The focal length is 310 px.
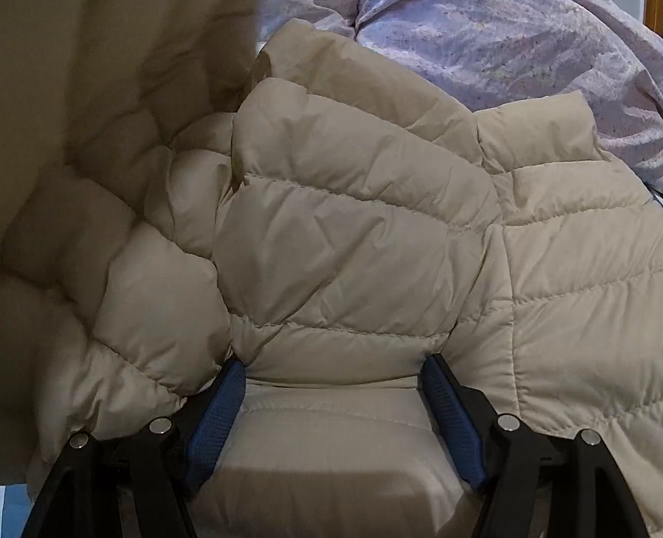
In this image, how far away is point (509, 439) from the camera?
0.059 meters

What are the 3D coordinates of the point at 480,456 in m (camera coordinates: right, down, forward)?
(0.037, 0.046, 0.060)

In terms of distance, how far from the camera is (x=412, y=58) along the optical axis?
29.3 cm

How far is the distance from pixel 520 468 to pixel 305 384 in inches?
3.13

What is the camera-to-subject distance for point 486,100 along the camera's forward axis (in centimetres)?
28.9

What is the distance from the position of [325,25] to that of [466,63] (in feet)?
0.583

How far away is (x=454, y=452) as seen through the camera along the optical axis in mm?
71

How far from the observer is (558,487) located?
4.8 cm

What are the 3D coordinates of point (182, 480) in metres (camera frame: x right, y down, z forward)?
(-0.035, 0.048, 0.053)

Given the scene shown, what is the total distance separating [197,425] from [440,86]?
0.372 metres

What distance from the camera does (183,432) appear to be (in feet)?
0.218

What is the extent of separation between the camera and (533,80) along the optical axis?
25.1cm

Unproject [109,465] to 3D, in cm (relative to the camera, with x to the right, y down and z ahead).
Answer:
(-5.6, 4.8, 5.1)

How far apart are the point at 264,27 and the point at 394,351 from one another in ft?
1.319

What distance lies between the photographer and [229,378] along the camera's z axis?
3.70 inches

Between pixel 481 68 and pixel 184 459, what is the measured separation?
402mm

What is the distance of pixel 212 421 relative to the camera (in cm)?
7.6
